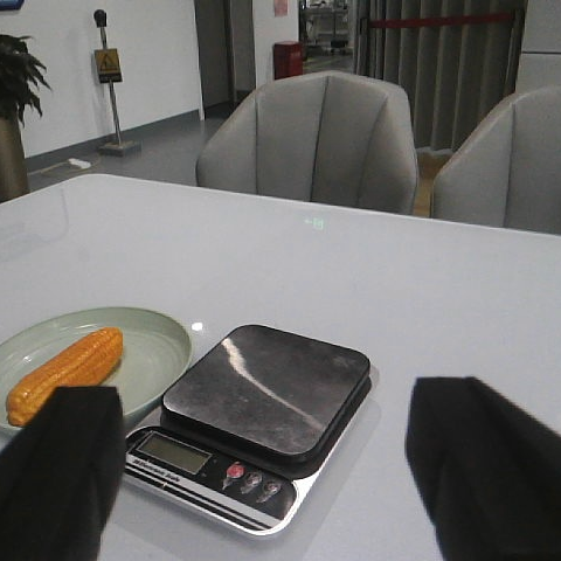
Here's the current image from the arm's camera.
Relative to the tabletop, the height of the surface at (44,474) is 26.4 cm.
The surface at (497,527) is 26.3 cm above the tabletop.
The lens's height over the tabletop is 32.4 cm.
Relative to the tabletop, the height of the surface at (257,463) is 2.6 cm.
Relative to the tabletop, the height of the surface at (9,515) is 26.6 cm.
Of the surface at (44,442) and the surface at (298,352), the surface at (298,352) is lower.
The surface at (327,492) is 0.0 cm above the tabletop.
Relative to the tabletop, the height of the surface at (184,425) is 3.0 cm.
